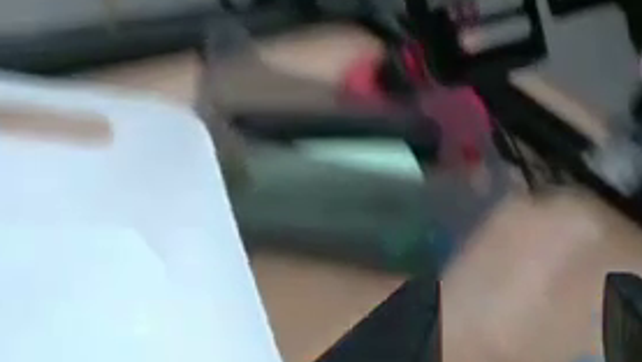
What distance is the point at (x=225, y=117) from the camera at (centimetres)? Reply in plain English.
The point at (x=225, y=117) lies at roughly 49.5 centimetres from the camera.
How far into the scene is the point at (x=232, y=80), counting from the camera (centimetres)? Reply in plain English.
Looking through the camera, the point at (x=232, y=80) is about 52.0 centimetres away.
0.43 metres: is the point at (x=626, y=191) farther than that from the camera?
yes
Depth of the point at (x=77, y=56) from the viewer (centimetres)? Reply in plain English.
The point at (x=77, y=56) has a depth from the camera of 53.6 centimetres.
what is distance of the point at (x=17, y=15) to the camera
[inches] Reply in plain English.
The range from the camera to the point at (x=17, y=15) is 91.1 inches.
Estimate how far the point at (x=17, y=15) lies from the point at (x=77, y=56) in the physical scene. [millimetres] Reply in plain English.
The actual distance between the point at (x=77, y=56) and the point at (x=17, y=15) is close to 1948 millimetres.
